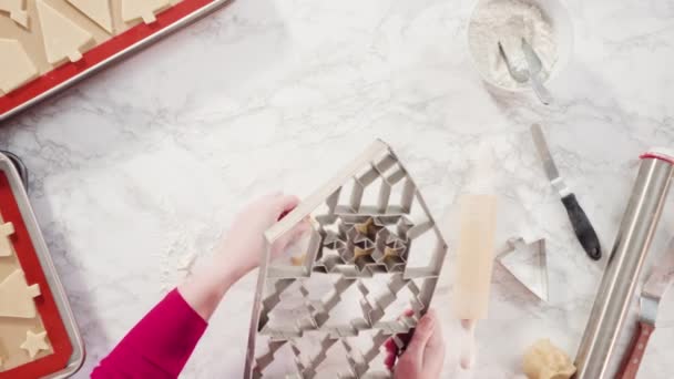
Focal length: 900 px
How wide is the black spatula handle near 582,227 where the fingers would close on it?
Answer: 0.03 meters
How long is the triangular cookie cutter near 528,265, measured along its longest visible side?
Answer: 0.10 meters
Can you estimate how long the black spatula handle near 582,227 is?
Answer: 0.10 meters
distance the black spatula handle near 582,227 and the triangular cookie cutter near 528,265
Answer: 0.09 meters
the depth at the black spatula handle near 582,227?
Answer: 1.30 meters
